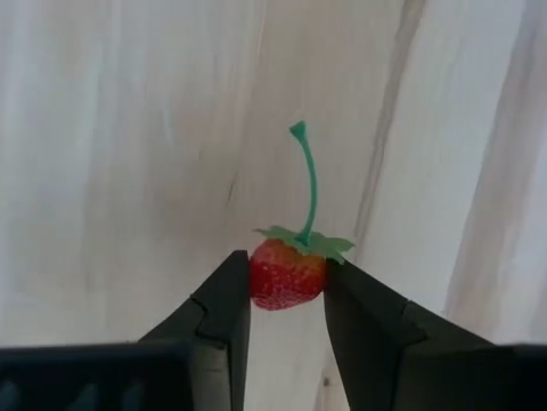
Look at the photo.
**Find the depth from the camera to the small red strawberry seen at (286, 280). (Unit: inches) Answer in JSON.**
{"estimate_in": 3.8}

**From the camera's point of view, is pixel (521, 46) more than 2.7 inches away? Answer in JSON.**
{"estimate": true}

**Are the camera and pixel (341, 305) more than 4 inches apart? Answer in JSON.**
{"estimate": false}

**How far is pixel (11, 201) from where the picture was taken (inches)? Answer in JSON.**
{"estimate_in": 4.3}

